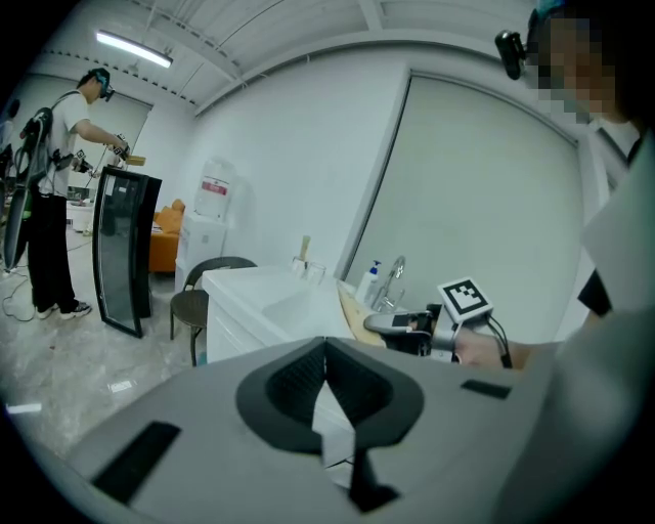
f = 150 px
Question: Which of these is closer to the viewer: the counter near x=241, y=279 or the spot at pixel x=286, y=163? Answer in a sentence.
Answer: The counter near x=241, y=279 is closest.

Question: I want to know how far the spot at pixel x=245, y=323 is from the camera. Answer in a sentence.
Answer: It's roughly 33.1 centimetres from the lens.

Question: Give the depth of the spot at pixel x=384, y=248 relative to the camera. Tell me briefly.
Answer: 82.5 centimetres from the camera.

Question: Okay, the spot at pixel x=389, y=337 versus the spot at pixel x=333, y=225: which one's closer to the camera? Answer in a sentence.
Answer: The nearer one is the spot at pixel x=389, y=337.

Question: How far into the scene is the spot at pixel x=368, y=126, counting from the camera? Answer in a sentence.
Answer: I'd estimate 69.0 centimetres.

